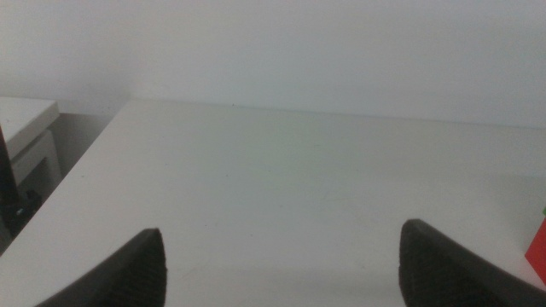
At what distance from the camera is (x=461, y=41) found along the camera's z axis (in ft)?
1.930

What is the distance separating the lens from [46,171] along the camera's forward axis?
63.0 cm

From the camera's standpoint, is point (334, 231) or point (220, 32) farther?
point (220, 32)

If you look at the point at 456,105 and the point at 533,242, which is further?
the point at 456,105

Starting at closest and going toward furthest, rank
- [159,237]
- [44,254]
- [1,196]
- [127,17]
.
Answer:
1. [159,237]
2. [44,254]
3. [1,196]
4. [127,17]

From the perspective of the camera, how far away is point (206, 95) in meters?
0.639

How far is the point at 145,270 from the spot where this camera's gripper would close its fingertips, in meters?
0.042

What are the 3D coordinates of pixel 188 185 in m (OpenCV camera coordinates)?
(-0.103, 0.035, 0.446)

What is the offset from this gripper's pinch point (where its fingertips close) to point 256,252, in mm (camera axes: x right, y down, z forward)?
(-23, 62, 239)

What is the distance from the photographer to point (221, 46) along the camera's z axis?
1.959 ft

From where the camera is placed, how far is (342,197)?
0.445 m

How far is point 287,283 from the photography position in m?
0.328

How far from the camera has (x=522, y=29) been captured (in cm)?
57.8

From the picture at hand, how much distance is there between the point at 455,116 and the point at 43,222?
0.607 m

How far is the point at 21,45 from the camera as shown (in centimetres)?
60.1

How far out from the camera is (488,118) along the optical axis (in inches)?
25.57

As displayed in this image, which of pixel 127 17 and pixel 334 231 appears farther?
pixel 127 17

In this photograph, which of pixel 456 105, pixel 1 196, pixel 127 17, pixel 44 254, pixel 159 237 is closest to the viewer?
pixel 159 237

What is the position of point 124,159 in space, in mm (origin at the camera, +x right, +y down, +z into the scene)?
(-192, 4, 490)

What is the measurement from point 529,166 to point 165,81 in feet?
1.826

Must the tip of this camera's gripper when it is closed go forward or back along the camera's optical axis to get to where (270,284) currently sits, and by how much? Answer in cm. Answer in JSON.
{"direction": "forward", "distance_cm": 20.7}

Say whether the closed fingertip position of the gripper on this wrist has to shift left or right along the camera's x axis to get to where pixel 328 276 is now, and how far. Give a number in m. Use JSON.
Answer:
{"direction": "right", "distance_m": 0.041}

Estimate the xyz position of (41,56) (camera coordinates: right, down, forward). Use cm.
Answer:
(-37.1, -15.6, 61.0)

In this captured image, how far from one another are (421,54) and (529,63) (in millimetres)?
170

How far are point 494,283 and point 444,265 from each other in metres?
0.012

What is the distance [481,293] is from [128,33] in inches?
24.27

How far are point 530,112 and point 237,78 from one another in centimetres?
48.7
